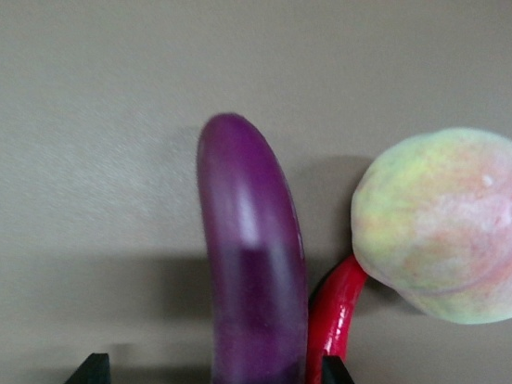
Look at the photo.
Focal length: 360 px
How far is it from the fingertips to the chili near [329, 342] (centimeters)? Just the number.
5.2

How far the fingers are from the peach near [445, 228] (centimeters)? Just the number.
11.0

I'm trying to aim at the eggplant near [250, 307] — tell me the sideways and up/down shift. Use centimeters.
right by 1.4, then up by 3.6

